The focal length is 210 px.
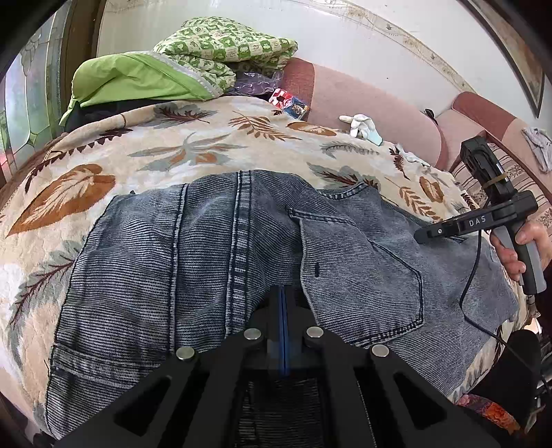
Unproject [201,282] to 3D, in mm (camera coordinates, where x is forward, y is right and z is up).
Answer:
(97, -36, -22)

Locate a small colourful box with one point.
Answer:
(289,102)

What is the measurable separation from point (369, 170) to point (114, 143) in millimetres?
483

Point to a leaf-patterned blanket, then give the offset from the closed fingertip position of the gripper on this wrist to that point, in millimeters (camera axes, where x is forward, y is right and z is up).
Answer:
[206, 145], offset (160, -104, 176)

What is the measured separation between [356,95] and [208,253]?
73.2 centimetres

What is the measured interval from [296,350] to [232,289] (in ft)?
0.138

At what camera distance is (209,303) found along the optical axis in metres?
0.094

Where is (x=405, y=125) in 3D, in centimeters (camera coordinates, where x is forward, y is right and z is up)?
(61.5, 49.6, 42.6)

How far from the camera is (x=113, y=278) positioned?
82 mm

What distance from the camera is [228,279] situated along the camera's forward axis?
0.100m

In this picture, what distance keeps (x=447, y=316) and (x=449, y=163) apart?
0.995m

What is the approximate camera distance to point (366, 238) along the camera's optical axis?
177mm

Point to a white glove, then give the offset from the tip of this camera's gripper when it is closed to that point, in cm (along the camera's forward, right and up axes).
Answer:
(361, 124), offset (44.8, 27.9, 40.2)

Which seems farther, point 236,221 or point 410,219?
point 410,219

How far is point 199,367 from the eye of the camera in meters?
0.062

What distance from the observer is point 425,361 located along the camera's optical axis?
103 millimetres

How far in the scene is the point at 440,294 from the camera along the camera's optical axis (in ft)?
0.508

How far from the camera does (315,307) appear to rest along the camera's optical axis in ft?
0.354

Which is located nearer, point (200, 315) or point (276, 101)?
point (200, 315)

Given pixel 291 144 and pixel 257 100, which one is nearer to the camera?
pixel 291 144
